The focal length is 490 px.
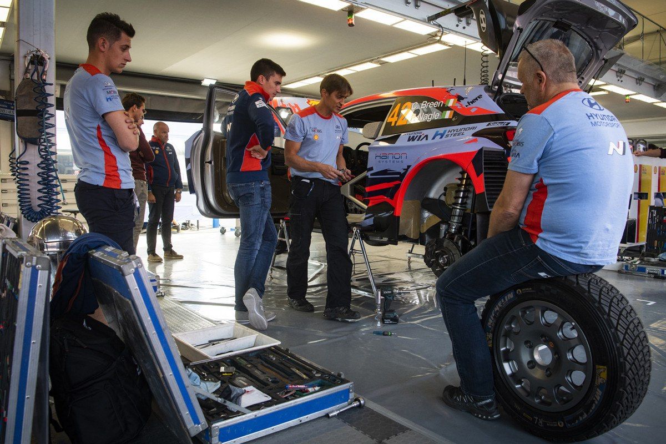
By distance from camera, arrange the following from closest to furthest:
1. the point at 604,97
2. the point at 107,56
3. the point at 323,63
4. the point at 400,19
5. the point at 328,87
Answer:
the point at 107,56 < the point at 328,87 < the point at 400,19 < the point at 323,63 < the point at 604,97

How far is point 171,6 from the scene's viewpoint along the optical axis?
7.29 m

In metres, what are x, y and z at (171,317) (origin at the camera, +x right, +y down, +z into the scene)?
(-1.04, 0.61, 3.16)

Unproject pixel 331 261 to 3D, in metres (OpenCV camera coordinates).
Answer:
(-0.01, 0.29, 3.55)

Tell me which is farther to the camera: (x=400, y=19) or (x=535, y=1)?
(x=400, y=19)

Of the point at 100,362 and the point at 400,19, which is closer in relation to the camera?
the point at 100,362

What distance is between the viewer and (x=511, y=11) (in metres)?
3.60

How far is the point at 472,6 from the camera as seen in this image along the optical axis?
3.69m

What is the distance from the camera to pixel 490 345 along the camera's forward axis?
2.06 metres

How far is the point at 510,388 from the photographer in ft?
6.52

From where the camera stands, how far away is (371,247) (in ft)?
25.9

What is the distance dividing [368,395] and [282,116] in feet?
12.8

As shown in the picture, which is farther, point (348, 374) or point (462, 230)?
point (462, 230)

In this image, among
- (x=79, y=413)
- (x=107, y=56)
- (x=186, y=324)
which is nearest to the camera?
(x=79, y=413)

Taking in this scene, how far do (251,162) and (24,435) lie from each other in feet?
7.39

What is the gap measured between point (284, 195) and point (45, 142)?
2.56 m

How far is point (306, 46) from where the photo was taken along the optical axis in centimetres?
957

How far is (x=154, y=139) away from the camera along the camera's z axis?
6.35 metres

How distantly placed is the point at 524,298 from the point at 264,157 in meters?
2.05

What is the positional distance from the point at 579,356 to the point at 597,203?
3.19ft

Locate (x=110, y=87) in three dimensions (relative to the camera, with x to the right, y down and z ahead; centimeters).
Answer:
(-101, -61, 224)

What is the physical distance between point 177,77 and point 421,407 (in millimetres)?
11519

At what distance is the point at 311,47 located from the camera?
379 inches
